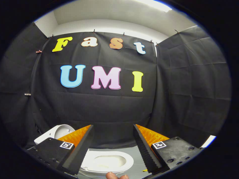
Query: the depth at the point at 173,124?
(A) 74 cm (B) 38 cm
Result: A
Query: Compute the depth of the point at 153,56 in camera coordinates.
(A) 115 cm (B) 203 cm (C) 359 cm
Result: A
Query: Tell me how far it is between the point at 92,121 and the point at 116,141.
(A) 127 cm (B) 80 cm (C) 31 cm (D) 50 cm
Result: D
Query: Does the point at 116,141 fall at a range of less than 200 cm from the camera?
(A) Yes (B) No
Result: A
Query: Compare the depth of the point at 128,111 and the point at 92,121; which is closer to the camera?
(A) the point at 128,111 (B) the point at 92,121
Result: B
